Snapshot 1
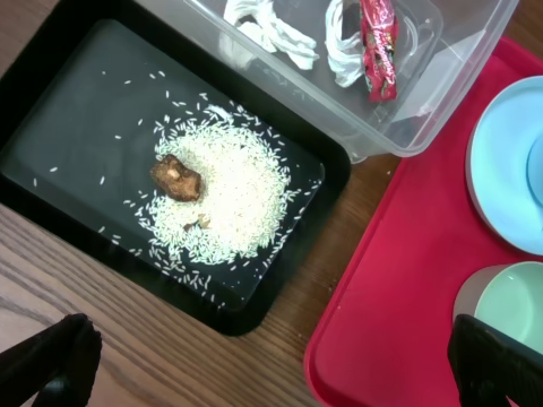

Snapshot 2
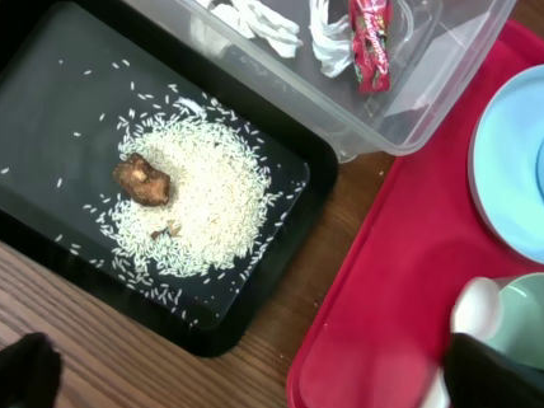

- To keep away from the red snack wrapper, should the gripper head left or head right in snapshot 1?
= left
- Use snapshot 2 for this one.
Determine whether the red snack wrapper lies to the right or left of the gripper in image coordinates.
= right
